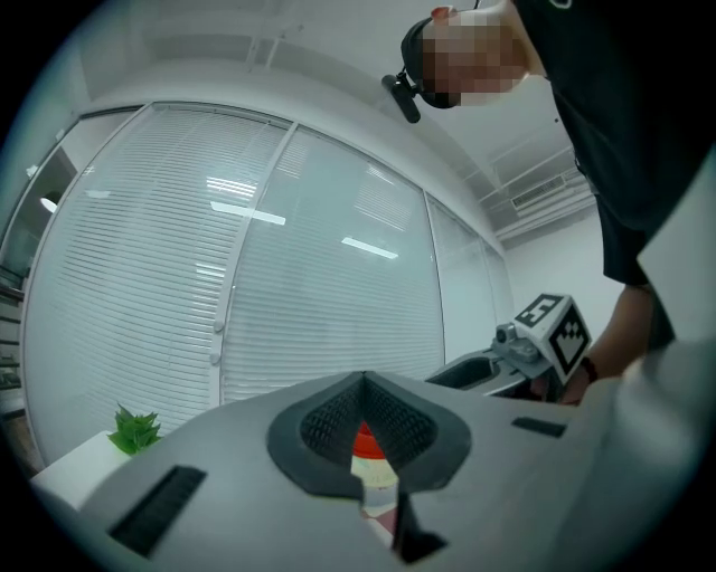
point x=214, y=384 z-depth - 38.2 cm
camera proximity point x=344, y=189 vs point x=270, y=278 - point x=270, y=278
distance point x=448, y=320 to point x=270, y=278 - 107.9 cm
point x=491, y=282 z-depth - 169.8 cm
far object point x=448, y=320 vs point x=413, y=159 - point x=413, y=159
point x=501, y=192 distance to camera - 214.4 cm
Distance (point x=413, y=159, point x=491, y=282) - 162.9 cm
